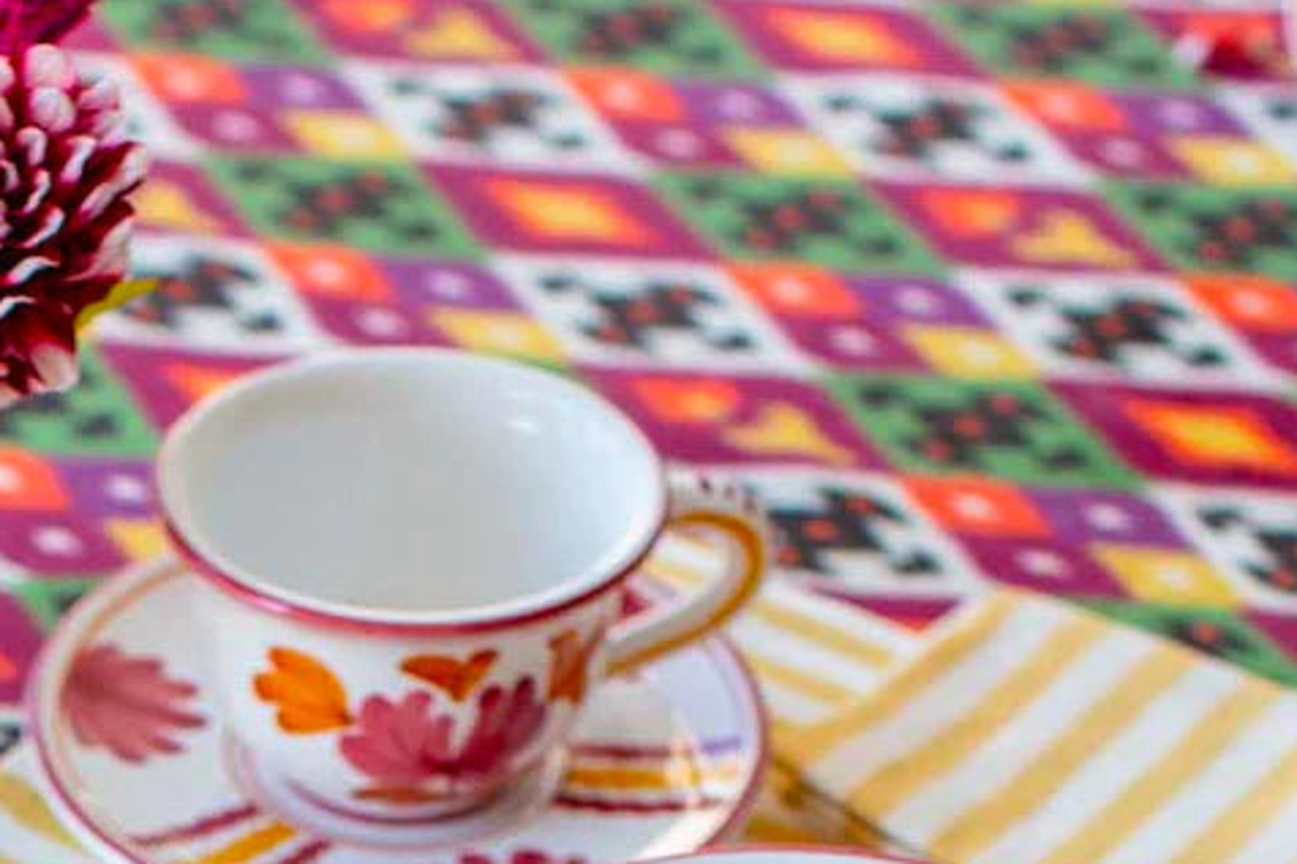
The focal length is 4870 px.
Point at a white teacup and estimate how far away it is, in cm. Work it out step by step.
Position in the image: (426, 571)
Opposite edges: (202, 598), (764, 538)
Span in the image = √((764 − 202)² + (598 − 538)²) = 565 px
Physical span ≈ 11.0 cm
Depth = focal length × physical span / span in the image = 4870 × 11.0 / 565 = 94.8 cm
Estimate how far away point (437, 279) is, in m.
1.150
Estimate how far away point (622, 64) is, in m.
1.237
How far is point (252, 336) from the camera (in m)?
1.125
